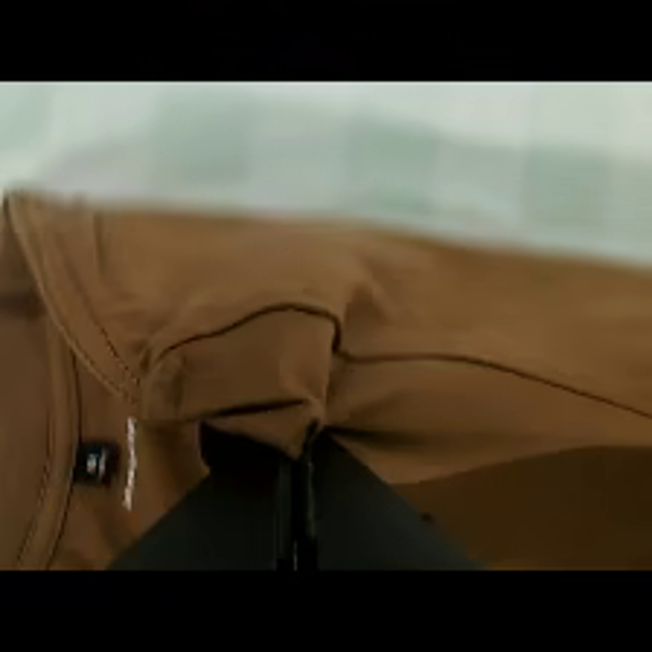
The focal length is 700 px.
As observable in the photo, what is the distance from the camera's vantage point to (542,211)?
297 millimetres

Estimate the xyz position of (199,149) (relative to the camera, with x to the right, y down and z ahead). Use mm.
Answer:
(-42, -75, 279)

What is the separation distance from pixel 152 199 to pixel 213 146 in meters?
0.032

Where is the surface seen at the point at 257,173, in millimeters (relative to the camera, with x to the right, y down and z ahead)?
(-19, -66, 282)

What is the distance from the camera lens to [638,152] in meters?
0.310

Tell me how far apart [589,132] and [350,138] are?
109mm

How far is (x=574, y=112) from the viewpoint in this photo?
308 millimetres

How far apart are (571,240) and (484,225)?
4.0 centimetres

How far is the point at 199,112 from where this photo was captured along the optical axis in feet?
0.916

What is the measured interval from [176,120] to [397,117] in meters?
0.092

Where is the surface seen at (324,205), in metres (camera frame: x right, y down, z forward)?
(0.008, -0.054, 0.284)

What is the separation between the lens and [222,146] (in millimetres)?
280

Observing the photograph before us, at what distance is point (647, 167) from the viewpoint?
0.305m

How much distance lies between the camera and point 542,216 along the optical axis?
0.297 m

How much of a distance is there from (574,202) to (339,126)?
10.6 cm

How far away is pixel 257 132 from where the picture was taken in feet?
0.926

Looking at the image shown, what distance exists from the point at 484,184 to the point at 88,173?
161mm

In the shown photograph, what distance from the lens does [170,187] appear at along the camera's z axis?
278mm
